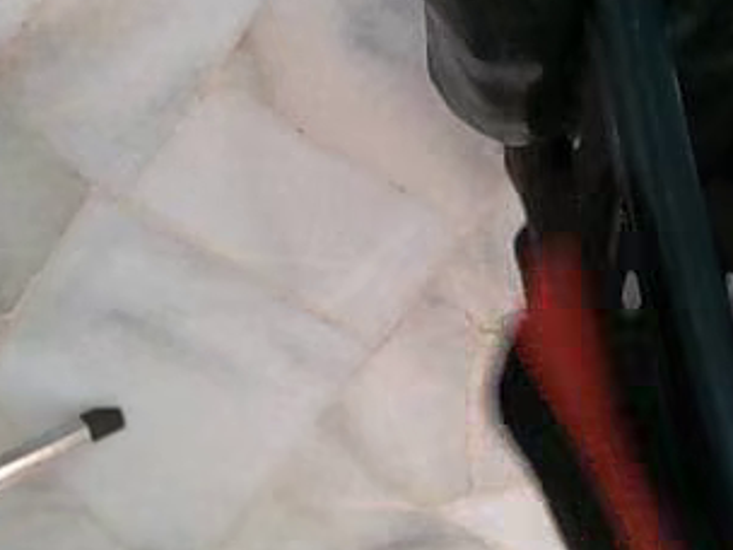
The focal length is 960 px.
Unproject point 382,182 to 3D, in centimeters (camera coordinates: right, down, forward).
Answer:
(1.4, -7.9, 82.2)

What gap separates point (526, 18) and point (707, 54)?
1.4 centimetres

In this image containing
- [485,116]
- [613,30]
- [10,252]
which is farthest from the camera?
[10,252]

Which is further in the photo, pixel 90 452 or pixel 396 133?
pixel 90 452

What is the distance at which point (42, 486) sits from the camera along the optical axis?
101.6cm

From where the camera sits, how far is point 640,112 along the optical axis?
6.4 centimetres

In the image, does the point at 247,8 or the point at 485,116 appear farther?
the point at 247,8

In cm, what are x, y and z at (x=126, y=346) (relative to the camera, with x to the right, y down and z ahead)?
(-21.9, 6.4, 93.8)

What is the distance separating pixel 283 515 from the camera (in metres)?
0.98

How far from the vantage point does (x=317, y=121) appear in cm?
81.5

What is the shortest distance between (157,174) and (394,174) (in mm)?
209

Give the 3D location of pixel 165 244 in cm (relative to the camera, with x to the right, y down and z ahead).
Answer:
(-17.6, -2.8, 89.0)

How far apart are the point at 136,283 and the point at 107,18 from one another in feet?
0.78

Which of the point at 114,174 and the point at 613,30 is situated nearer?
the point at 613,30

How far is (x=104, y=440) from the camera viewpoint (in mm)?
982

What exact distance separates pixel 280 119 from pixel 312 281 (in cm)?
14.8

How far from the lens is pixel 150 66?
82.9 centimetres

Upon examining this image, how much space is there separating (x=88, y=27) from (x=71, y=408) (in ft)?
1.21

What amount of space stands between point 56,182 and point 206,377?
8.69 inches

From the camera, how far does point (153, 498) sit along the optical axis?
1.00 m

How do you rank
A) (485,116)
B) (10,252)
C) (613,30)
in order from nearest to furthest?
(613,30), (485,116), (10,252)

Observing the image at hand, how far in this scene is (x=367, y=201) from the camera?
0.83 meters

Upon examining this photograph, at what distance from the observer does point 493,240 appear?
821 mm
